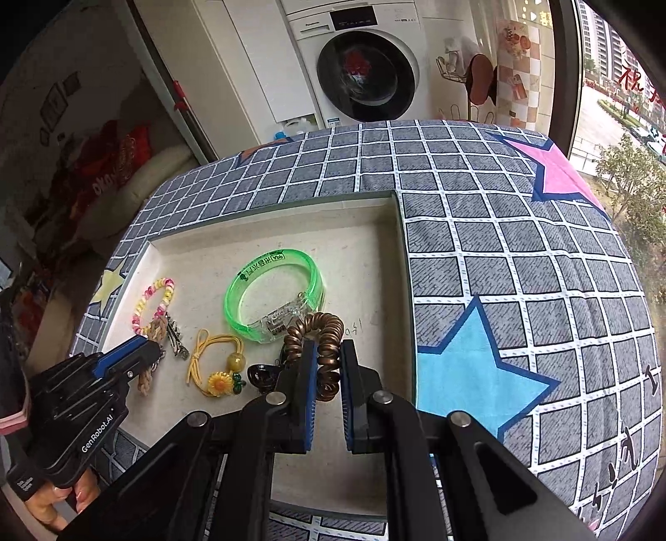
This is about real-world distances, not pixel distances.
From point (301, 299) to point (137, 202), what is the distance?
1.108m

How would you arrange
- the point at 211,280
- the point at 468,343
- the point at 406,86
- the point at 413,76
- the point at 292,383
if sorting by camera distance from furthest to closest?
the point at 406,86 > the point at 413,76 > the point at 211,280 > the point at 468,343 > the point at 292,383

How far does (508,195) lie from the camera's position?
19.3cm

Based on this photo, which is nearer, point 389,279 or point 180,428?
point 180,428

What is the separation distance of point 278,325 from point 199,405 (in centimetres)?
9.0

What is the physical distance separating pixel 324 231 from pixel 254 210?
0.216ft

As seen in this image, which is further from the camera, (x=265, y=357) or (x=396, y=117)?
(x=396, y=117)

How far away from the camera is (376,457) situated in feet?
0.385

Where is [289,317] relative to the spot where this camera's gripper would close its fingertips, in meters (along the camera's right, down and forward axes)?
(-0.024, -0.015, 0.033)

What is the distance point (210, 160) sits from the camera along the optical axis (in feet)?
3.643

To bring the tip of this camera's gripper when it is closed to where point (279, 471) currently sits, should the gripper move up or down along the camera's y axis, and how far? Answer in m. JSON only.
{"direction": "down", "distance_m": 0.078}

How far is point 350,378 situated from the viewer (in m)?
0.085

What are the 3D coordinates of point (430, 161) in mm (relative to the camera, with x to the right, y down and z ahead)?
(119, -139, 250)

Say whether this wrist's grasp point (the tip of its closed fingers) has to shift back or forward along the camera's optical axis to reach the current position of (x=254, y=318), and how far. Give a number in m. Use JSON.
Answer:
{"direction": "forward", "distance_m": 0.061}

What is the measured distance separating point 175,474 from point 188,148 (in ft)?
4.758

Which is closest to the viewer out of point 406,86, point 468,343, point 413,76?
point 468,343

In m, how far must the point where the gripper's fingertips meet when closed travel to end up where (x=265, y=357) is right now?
0.060

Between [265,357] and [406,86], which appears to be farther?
[406,86]

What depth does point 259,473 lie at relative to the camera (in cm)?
4.5

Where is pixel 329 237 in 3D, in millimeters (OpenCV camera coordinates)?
(3, -40, 216)

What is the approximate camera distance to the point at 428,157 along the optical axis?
25.6cm

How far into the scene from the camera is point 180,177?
0.440 meters

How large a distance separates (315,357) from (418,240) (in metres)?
0.137

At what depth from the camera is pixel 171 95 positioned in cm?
78.4

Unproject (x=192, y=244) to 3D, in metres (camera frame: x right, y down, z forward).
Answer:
(-0.149, -0.045, 0.256)

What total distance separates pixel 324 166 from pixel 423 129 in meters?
0.157

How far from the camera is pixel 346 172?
273 millimetres
